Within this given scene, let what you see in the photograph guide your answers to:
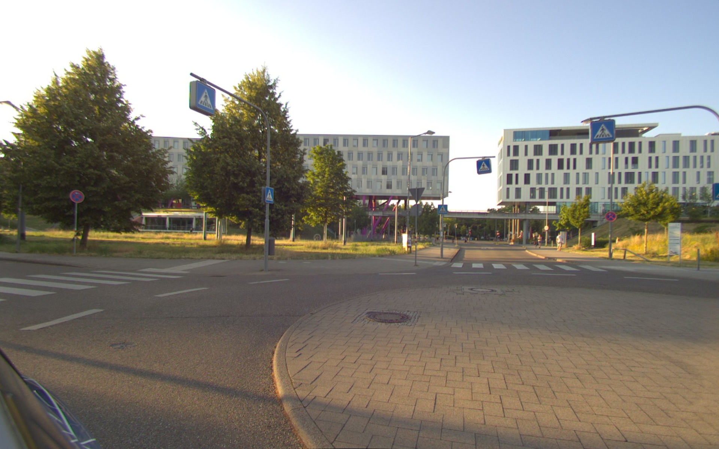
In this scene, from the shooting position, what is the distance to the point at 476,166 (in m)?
22.4

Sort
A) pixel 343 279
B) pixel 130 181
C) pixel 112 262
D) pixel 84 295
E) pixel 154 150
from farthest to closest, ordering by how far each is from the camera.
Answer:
pixel 154 150, pixel 130 181, pixel 112 262, pixel 343 279, pixel 84 295

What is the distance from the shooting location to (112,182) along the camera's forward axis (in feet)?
66.7

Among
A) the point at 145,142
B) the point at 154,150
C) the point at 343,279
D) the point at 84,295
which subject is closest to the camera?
the point at 84,295

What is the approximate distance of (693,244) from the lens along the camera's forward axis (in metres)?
26.3

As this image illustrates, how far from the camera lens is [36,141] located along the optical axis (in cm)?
1800

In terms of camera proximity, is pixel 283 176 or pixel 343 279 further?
pixel 283 176

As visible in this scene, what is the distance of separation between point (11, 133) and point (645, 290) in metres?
28.7

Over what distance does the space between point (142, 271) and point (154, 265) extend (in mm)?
1462

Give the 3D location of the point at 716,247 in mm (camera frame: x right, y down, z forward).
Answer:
(21963, 1412, 22609)

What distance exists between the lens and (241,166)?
65.4 feet

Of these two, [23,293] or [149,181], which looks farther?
[149,181]

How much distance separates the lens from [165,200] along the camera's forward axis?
22.0 m

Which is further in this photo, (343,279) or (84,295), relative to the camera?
(343,279)

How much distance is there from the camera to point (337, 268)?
1606 centimetres

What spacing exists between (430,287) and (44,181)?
19.8 meters

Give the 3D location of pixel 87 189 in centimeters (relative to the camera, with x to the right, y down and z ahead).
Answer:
(-1354, -168, 1896)

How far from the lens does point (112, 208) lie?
24.2 meters

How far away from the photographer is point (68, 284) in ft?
34.1

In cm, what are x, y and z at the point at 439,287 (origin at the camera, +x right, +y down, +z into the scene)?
(226, 166, 990)

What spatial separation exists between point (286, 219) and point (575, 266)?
47.9 feet

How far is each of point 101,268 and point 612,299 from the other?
56.7ft

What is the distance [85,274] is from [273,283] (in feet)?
22.9
